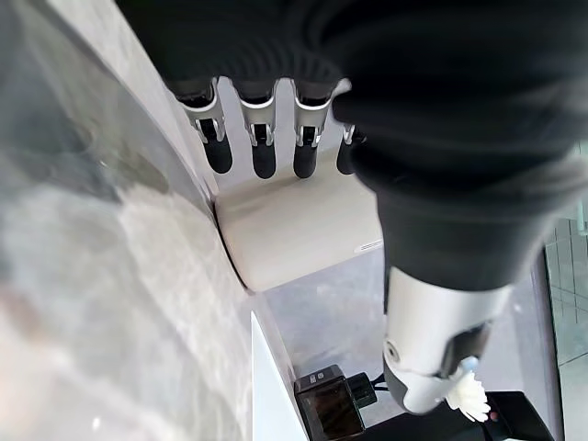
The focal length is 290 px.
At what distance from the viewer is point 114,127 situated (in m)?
0.076

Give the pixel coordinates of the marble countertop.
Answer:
[82,303]

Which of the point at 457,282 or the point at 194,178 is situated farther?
the point at 194,178

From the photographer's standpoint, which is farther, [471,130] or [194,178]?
[194,178]

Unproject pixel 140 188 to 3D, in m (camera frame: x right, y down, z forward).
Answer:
(-0.044, -0.013, 0.079)

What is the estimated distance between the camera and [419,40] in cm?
4.6

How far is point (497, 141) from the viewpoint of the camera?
51 millimetres

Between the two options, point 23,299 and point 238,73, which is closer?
point 23,299

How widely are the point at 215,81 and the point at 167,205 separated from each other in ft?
0.159

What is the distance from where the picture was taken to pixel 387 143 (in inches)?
2.52

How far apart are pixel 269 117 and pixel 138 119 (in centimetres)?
6.9

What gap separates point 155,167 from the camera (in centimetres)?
9.9

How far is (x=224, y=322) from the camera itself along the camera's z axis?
0.116 m

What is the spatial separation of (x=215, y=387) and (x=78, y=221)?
2.30 inches

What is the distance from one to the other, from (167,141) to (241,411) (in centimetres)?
12.0

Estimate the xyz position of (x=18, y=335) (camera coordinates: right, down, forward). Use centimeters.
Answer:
(-3.2, 1.1, 3.2)

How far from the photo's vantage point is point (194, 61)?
7.4cm

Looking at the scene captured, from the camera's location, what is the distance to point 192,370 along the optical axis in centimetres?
7.2
